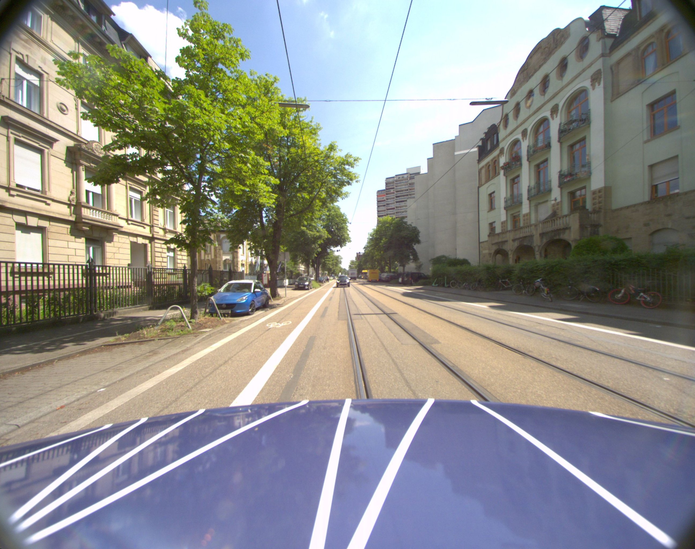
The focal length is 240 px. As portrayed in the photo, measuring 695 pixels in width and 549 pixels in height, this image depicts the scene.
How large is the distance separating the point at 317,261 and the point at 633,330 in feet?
140

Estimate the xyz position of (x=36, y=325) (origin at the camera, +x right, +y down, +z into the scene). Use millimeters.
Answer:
(-8996, 1396, 7038)

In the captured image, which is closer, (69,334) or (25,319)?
(69,334)

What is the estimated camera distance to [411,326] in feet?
25.0

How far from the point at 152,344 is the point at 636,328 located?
43.0 ft

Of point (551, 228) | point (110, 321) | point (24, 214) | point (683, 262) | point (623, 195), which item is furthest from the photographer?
point (551, 228)

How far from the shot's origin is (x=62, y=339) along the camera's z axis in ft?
21.6

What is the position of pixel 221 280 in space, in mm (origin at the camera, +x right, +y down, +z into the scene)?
(-9298, 254, 17742)

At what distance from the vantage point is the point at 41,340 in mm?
6610

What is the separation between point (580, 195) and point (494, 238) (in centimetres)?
759

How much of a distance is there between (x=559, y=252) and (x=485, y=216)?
463 inches

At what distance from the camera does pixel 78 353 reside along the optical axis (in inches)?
216

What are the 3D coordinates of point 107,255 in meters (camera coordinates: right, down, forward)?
(-15.08, -1.37, 15.22)

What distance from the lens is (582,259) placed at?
11714 mm

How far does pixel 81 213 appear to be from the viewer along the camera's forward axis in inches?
530

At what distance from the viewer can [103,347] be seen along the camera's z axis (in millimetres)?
5935

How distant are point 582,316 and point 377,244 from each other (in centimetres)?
5110

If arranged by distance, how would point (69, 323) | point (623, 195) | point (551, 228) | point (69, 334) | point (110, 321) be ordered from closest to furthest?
point (69, 334) < point (69, 323) < point (110, 321) < point (623, 195) < point (551, 228)

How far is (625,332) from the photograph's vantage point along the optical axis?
652cm

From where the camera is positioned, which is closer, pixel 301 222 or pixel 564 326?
pixel 564 326

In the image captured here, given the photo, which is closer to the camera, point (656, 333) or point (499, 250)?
point (656, 333)

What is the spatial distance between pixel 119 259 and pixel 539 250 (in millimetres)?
29978

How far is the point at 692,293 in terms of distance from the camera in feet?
29.0
